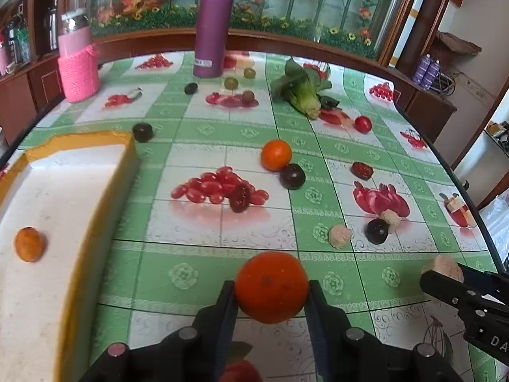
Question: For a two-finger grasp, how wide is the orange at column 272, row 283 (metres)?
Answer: I'd estimate 0.033 metres.

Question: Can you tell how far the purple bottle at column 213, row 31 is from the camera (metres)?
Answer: About 0.332 metres.

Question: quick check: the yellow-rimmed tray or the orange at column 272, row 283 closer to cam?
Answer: The orange is closest.

